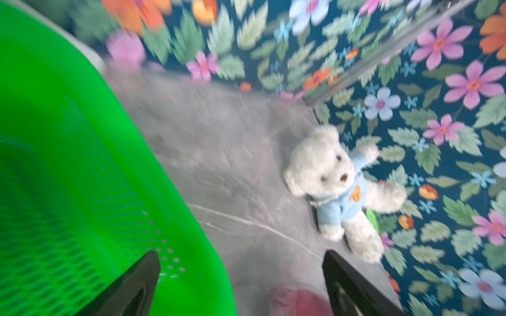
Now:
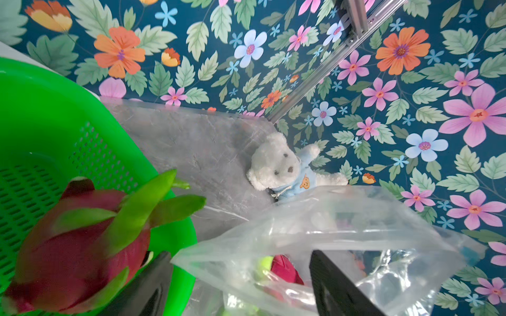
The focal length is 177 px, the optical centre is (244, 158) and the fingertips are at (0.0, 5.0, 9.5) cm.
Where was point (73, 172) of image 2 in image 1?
[58, 169]
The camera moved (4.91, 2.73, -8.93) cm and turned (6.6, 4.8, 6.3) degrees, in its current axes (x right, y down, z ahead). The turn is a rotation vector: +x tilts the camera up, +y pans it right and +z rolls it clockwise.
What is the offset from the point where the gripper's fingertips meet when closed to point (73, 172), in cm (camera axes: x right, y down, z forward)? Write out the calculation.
Match in image 1: (58, 169)
Lens distortion: small
With the camera's turn undone = (58, 169) rotated by (-6.6, -4.8, -6.3) degrees = (23, 216)
Shift in x = 23 - 73 = -50 px
Pixels from centre = 23 - 244 = -221 px
Depth = (focal length × move right - pixels from centre × move ahead) / shift = (177 × 4.91 - (-221) × (-8.93)) / (-50) = (869.07 - 1973.53) / (-50) = -1104.46 / (-50) = 22.1 cm
Right of the camera ≈ -21.4 cm
Down from the camera ≈ 1.5 cm
From the fingertips = (right, down, depth) - fingertips = (-21.4, 1.5, 22.1) - (0.0, 5.0, 9.5) = (-21.4, -3.5, 12.6) cm
If I closed now, would that point be between the fingertips? no
